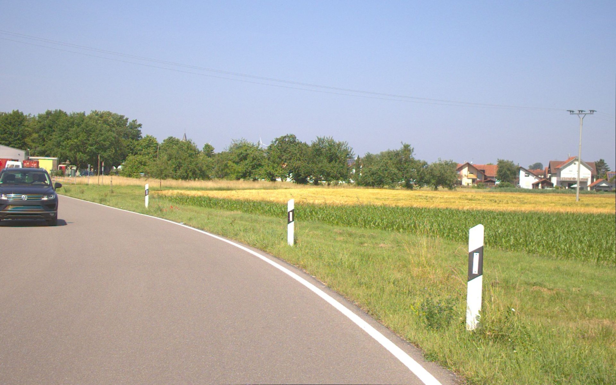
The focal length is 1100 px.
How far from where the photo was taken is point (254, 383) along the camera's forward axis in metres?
7.93

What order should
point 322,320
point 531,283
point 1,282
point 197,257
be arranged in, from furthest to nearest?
1. point 531,283
2. point 197,257
3. point 1,282
4. point 322,320

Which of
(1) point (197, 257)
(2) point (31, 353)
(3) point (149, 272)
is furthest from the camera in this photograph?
(1) point (197, 257)

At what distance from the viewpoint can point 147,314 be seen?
1198 cm

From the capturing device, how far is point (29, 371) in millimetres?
8562

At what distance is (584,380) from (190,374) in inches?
114

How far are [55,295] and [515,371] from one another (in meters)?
7.66

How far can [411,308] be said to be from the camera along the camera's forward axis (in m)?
12.2

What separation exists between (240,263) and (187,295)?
4837mm

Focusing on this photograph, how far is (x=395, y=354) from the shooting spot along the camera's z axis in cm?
923

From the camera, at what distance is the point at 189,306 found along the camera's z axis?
12.8m

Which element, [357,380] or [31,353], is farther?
[31,353]

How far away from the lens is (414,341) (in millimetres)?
9889

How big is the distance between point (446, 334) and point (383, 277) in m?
6.95

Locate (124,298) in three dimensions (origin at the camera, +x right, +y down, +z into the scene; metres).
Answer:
(-2.25, 1.35, 13.58)

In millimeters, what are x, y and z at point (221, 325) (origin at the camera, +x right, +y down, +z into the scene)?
(-854, 1378, 11119)

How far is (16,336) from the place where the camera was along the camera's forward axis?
10510 millimetres

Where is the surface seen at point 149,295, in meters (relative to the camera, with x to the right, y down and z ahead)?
(-1.98, 1.35, 13.98)

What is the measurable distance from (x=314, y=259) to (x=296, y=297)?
17.1 ft

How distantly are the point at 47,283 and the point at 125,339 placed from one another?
19.9 ft

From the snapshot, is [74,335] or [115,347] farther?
[74,335]

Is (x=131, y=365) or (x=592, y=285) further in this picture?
(x=592, y=285)

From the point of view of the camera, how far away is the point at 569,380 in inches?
297
